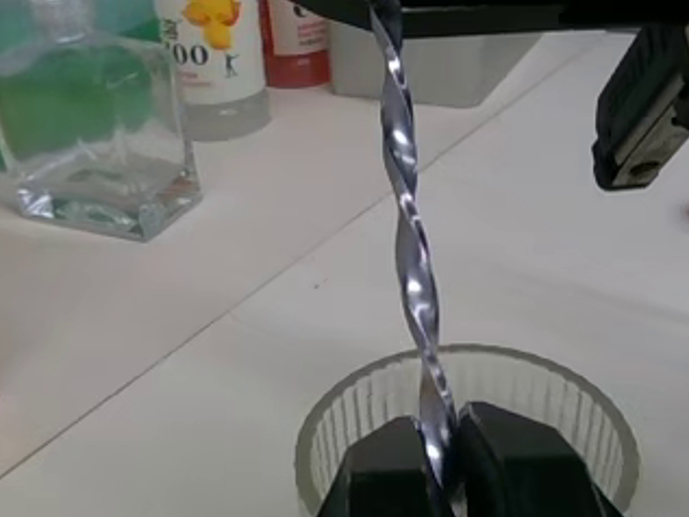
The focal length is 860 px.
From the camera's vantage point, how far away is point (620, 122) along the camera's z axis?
0.153 meters

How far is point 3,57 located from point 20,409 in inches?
7.37

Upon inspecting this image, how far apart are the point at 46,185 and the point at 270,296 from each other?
0.141 m

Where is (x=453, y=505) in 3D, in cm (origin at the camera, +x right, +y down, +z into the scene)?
(1.1, 2.5, 8.3)

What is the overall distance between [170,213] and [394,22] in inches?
13.71

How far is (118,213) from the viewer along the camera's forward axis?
436 millimetres

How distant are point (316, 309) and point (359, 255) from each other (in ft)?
0.161

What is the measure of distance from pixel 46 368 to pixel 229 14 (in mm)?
245

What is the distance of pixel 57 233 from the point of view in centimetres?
45.5

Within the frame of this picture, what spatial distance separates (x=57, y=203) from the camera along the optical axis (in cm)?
44.8

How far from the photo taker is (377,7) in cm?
12.0

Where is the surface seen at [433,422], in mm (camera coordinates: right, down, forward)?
(9, 17, 90)

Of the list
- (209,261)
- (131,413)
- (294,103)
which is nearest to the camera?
(131,413)

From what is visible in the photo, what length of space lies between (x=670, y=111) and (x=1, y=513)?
25.3cm

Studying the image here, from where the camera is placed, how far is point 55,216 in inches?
17.88

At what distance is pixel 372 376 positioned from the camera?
0.620ft

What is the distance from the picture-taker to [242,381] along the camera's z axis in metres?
0.341

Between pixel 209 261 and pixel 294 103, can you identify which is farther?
pixel 294 103

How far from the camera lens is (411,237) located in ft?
0.332

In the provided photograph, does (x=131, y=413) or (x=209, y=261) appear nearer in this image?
(x=131, y=413)

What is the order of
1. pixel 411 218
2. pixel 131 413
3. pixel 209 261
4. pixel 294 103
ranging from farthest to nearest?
pixel 294 103
pixel 209 261
pixel 131 413
pixel 411 218

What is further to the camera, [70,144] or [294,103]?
[294,103]

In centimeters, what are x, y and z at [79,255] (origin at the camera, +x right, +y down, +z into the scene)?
(-13.3, -0.1, 43.7)
